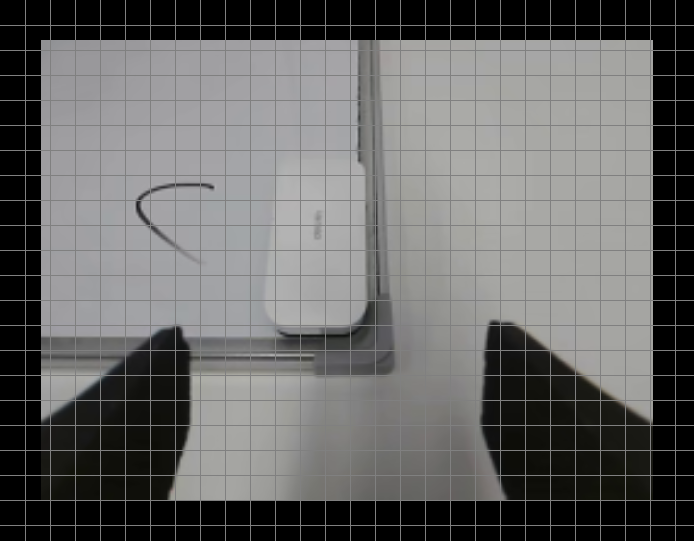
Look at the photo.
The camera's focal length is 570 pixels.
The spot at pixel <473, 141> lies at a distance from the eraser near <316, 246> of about 170 mm.
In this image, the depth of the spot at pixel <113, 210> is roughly 399 mm.
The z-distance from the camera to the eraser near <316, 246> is 353 mm.
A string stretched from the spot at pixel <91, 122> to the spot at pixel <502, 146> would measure 325 mm.
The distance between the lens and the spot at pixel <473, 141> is 440 mm.
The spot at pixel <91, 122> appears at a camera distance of 448 mm.
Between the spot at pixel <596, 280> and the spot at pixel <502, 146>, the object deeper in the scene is the spot at pixel <502, 146>.
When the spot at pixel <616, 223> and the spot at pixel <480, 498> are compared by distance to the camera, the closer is the spot at pixel <480, 498>.
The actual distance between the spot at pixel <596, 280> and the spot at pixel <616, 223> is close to 53 mm.
